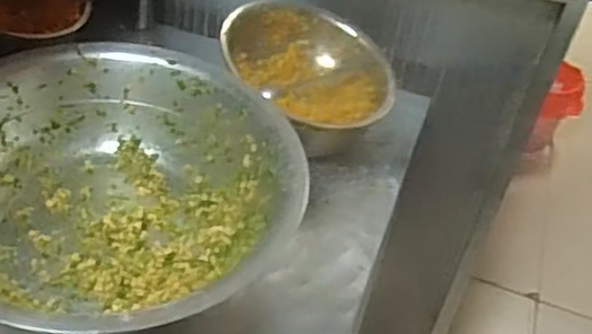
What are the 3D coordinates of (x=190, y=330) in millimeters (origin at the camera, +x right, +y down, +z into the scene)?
(-125, 189, 830)

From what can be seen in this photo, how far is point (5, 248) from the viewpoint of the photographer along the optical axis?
2.800 feet

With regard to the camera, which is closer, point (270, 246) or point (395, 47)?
point (270, 246)

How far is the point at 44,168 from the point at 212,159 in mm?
244

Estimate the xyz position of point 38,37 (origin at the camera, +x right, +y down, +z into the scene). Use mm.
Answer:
(-435, -218, 1132)

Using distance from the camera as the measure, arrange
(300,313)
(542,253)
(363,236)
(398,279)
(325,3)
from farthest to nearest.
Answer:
1. (542,253)
2. (398,279)
3. (325,3)
4. (363,236)
5. (300,313)

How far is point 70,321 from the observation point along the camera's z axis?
643 millimetres

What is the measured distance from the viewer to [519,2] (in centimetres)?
115.6

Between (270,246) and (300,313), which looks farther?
(300,313)

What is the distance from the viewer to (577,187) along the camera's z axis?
6.949 ft

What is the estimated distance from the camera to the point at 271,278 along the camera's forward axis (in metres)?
0.887

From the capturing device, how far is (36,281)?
824mm

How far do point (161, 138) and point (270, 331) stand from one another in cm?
32.7

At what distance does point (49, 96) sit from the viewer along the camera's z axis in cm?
97.1

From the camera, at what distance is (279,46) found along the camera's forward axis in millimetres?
1151

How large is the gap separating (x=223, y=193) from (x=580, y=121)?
1739mm

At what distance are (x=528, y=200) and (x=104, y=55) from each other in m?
1.482

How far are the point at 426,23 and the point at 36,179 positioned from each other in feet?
2.266

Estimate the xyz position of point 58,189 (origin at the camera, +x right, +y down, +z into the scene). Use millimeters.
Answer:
(-331, 33, 948)

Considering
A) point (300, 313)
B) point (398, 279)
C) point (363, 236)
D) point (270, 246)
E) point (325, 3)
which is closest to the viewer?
point (270, 246)

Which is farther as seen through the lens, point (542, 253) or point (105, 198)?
point (542, 253)

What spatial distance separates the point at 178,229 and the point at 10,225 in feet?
0.732

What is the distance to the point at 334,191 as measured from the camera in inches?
40.38
